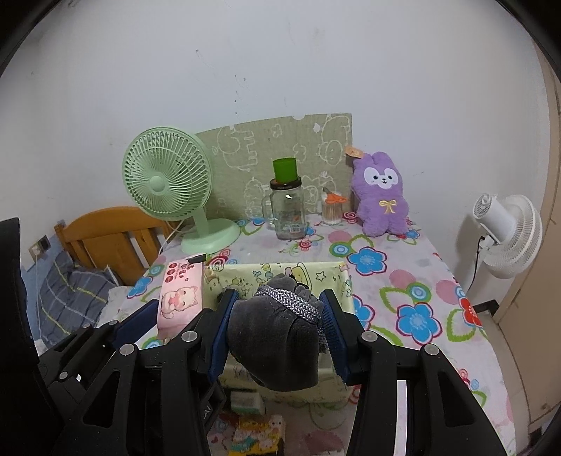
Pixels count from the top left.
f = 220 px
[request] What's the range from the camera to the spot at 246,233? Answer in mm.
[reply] about 584 mm
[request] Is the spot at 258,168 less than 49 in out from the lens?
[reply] yes
